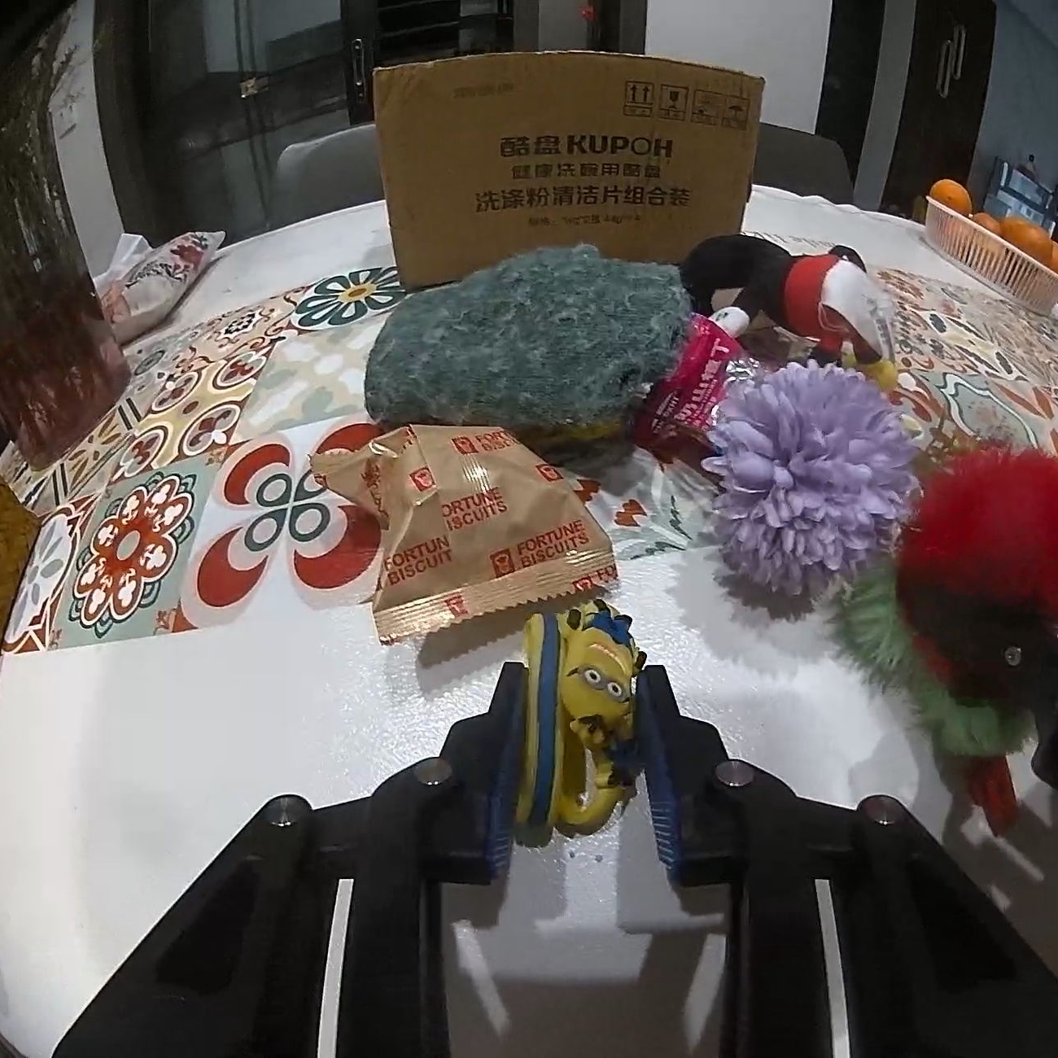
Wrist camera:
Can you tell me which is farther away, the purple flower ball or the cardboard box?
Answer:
the cardboard box
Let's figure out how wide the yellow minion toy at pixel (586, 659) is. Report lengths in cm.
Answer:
2.2 centimetres
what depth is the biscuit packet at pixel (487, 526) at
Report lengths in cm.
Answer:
12.5 centimetres
